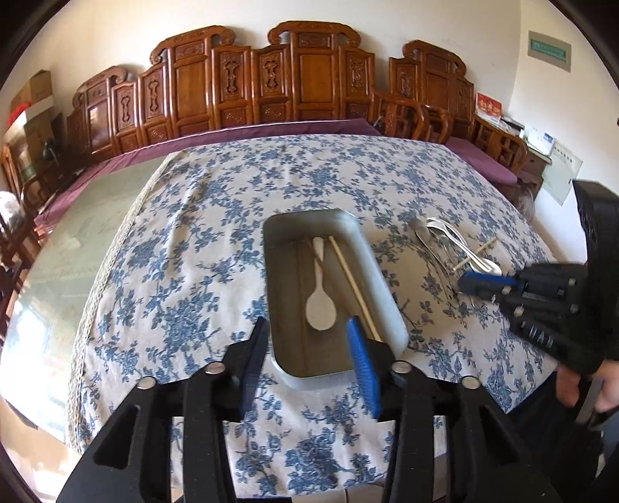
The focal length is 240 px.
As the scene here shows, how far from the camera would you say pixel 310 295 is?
0.279 meters

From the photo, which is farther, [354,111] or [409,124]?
[354,111]

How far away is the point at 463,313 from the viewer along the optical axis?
10.60 inches

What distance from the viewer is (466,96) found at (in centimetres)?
109.1

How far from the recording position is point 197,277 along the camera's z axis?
0.300 metres

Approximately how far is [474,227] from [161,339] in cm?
56.6

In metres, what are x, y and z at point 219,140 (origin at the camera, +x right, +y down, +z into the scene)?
(-0.432, -0.591, 0.976)

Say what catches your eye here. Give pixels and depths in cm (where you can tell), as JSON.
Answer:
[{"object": "blue floral tablecloth", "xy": [193, 240], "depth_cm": 35.1}, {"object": "white rice paddle", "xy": [320, 298], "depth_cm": 27.2}, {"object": "glass-topped table", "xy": [69, 240]}, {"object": "wooden chopstick", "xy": [352, 282], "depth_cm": 29.6}, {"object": "grey rectangular tray", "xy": [376, 288], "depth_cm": 26.2}]

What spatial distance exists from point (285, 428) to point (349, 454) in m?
0.067

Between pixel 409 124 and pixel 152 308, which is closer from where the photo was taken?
pixel 152 308

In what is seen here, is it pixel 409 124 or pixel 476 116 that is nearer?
pixel 409 124

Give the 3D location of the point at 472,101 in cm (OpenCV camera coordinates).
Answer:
(117.9, -116.9, 111.0)

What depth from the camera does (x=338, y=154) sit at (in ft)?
1.868

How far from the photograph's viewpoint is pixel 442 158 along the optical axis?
635mm

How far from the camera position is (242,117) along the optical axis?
3.643 ft

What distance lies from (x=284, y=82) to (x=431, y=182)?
1047 millimetres

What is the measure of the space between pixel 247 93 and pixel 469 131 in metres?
1.506

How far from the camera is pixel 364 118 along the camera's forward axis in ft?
3.930
